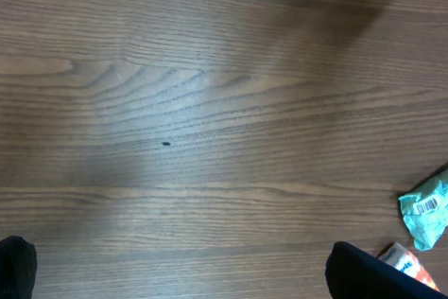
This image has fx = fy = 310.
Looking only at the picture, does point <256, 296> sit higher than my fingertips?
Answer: no
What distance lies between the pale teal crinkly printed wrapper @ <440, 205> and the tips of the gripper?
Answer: 430 mm
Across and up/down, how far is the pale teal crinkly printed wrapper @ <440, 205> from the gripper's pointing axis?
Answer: 324 mm right / 158 mm down
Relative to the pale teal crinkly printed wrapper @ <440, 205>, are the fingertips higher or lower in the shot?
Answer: lower
